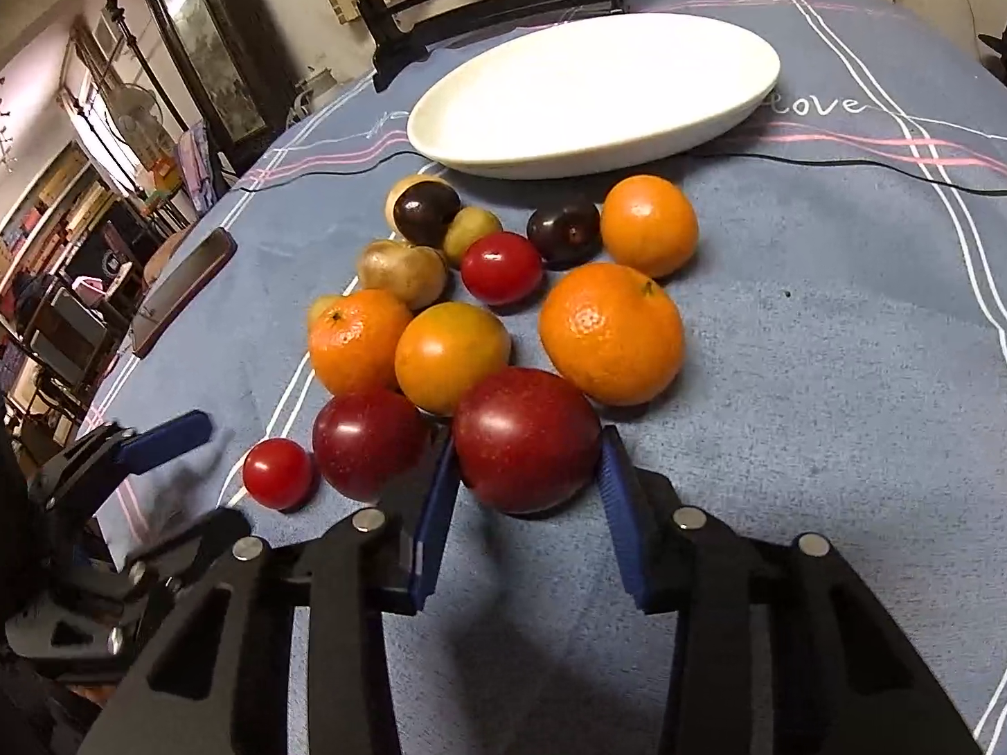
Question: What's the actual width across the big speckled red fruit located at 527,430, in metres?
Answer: Looks like 0.037 metres.

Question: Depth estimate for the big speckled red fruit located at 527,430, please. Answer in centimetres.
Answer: I'd estimate 9.8 centimetres.

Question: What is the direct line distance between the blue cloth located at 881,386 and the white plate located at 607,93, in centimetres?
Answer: About 25.0 centimetres, straight-line.

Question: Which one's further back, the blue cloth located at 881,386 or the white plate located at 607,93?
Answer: That would be the white plate.

